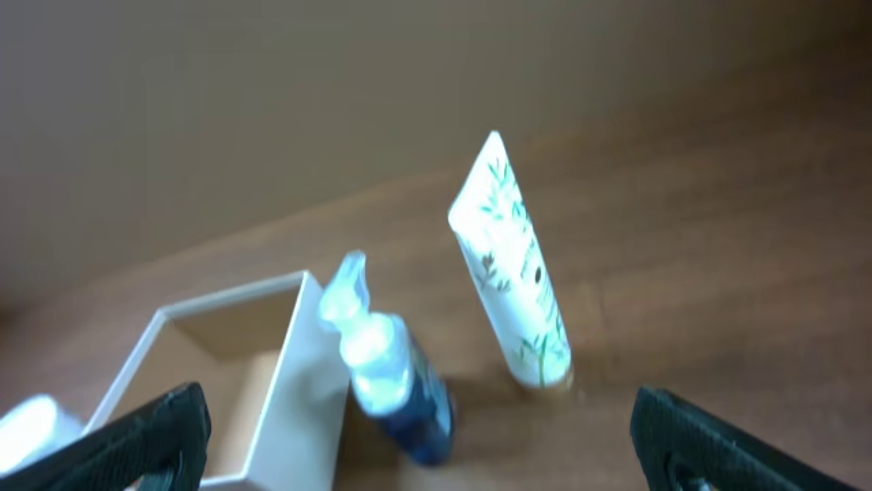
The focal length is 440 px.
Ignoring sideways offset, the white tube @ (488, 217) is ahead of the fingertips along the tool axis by 14.8 centimeters.
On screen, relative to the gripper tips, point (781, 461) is lower.
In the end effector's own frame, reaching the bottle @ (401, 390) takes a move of 2.1 centimeters left, 13.8 centimeters down and 15.3 centimeters forward.
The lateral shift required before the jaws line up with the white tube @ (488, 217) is 2.9 centimeters right.
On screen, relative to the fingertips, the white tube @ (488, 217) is higher.
